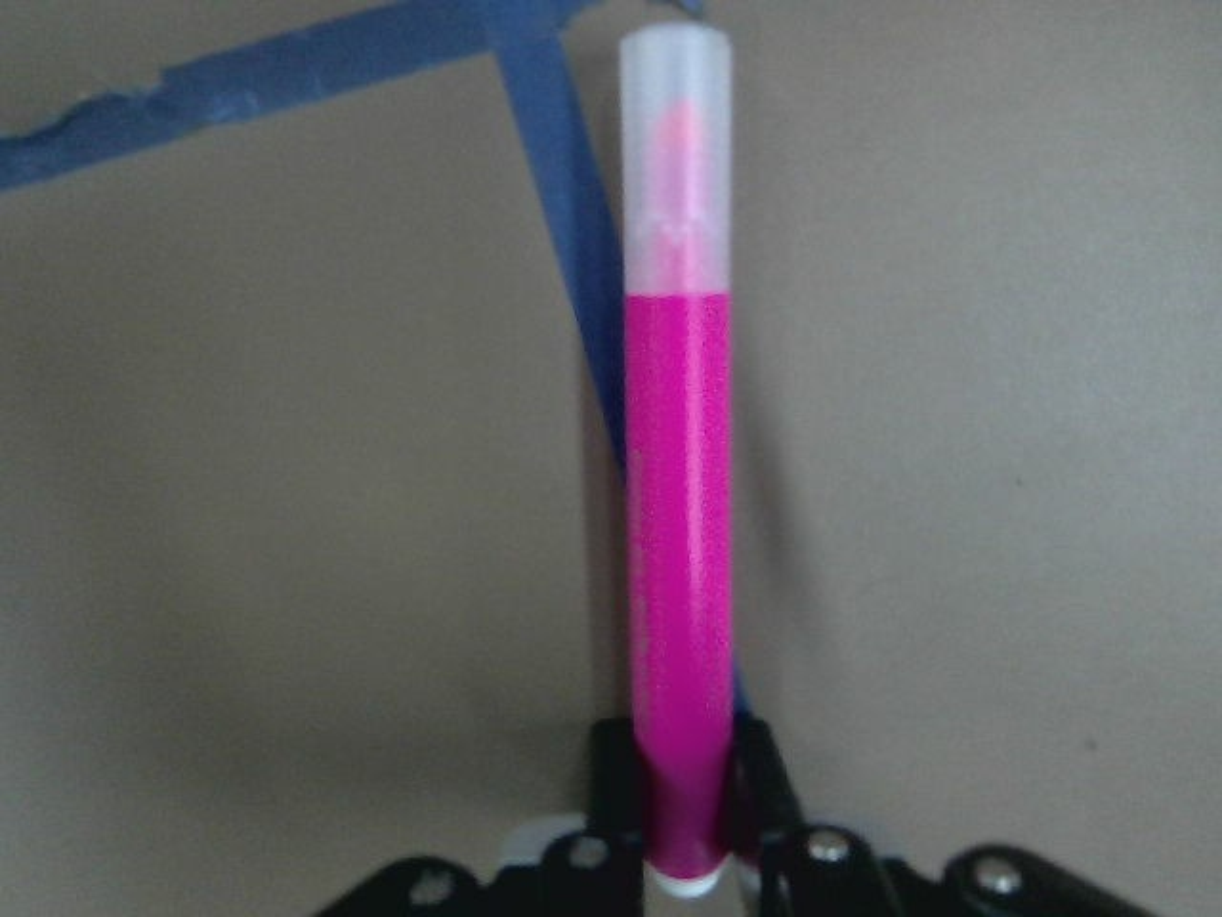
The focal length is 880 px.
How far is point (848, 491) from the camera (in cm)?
14.5
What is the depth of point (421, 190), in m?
0.13
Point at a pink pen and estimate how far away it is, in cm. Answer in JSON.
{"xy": [676, 62], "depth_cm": 12.0}
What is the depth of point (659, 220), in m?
0.12
